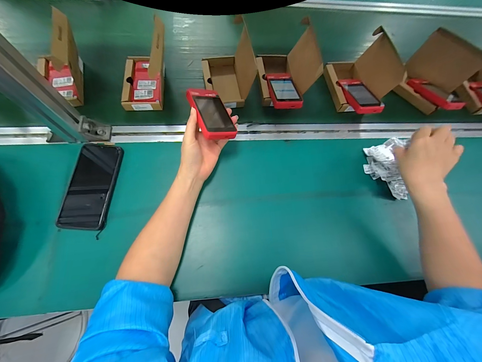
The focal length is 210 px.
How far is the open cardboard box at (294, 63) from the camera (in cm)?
48.2
